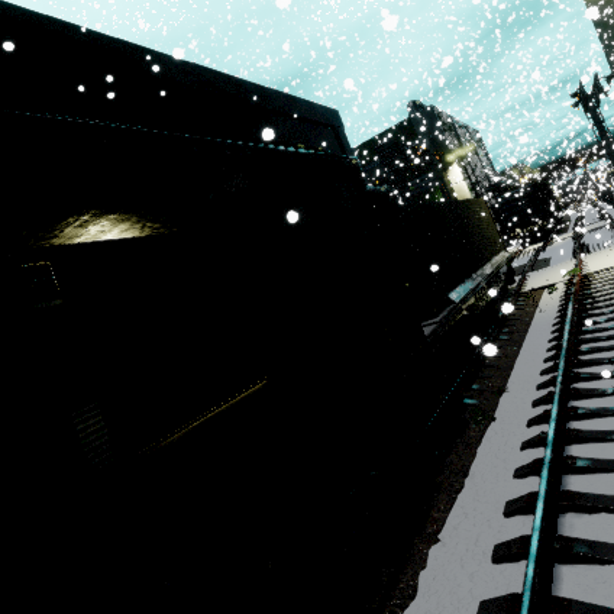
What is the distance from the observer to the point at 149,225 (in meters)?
7.08

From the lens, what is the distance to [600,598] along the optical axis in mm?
3981

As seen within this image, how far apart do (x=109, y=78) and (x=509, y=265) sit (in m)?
16.6

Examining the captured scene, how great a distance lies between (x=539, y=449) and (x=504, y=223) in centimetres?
5450

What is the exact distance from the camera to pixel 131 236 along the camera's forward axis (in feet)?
24.0

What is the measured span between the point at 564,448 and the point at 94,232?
673 centimetres

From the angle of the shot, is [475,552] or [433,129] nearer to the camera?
[475,552]

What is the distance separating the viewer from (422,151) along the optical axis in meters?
26.5

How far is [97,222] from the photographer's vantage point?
233 inches

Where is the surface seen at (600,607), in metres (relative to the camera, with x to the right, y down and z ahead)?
(2.08, 2.15, 3.81)

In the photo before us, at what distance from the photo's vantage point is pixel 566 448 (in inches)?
250

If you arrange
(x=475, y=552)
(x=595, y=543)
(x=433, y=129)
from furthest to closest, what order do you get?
(x=433, y=129) > (x=475, y=552) > (x=595, y=543)

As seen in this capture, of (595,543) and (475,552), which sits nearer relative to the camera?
(595,543)

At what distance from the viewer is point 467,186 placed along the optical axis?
43.7 metres

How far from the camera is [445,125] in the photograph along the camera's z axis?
4621cm

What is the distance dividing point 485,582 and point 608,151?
38550 millimetres

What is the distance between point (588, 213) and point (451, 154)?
2590 centimetres

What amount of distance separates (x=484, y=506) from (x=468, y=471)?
106 centimetres

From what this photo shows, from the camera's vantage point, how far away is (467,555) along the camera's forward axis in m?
5.09

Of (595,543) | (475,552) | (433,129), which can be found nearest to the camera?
(595,543)

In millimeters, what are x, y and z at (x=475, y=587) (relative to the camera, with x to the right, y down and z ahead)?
(1459, 2468, 4542)

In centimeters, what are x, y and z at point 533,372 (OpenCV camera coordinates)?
(432, 120, 974)
